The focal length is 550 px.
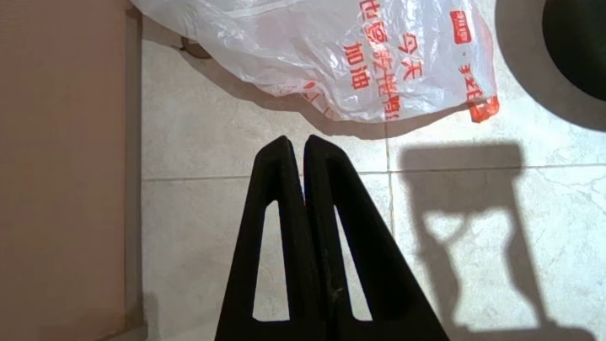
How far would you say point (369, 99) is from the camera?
0.601 meters

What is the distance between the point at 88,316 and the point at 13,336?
4.81 inches

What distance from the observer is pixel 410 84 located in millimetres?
590

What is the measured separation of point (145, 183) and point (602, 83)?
55.5cm

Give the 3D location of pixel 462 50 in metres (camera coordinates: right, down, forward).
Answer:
(0.169, -0.131, 0.622)

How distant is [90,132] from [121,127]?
0.295 feet

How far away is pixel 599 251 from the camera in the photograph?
0.682 meters

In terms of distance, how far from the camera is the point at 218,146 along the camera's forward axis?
26.60 inches

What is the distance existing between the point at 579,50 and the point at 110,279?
1.899ft

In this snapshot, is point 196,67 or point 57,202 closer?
point 57,202

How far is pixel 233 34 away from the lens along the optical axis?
608 millimetres

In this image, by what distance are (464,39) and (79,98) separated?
409mm

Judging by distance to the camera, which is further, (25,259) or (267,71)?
(267,71)

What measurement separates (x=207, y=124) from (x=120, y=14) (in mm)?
164

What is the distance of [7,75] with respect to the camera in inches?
14.49

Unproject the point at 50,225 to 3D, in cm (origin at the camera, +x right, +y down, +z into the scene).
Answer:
(-20.3, 4.4, 42.1)

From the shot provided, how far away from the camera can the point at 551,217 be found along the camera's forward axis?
0.686 metres

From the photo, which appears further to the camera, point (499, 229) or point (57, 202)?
point (499, 229)

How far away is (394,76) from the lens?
0.589 meters

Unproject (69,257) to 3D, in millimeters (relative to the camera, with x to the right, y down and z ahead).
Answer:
(-201, 74, 452)

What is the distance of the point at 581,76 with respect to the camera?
0.697m
